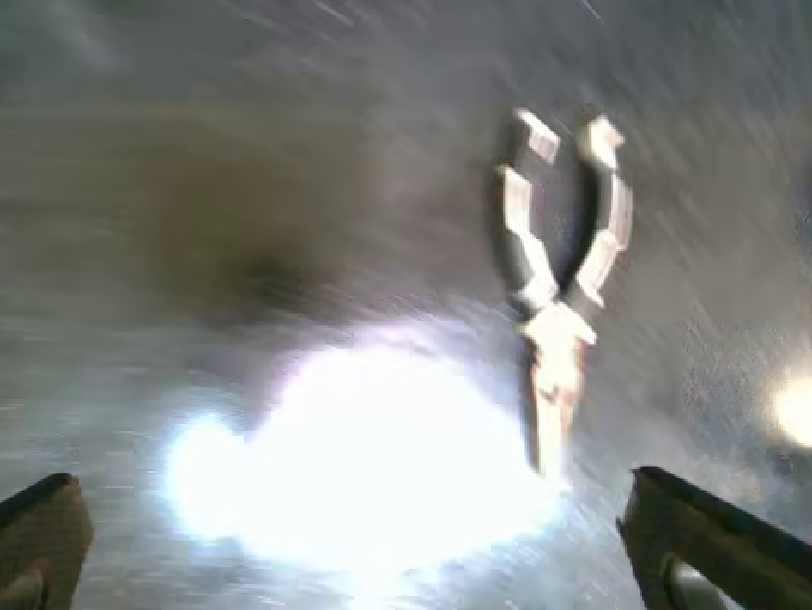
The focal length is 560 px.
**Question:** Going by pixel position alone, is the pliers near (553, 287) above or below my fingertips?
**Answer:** above

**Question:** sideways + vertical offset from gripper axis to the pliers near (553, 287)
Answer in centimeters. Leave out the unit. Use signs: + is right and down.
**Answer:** 8.7, 3.6

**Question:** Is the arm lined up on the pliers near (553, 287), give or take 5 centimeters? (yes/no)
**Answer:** no

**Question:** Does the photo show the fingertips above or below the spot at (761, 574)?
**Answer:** above

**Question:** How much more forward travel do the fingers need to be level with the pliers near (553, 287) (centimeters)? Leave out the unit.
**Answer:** 17.1

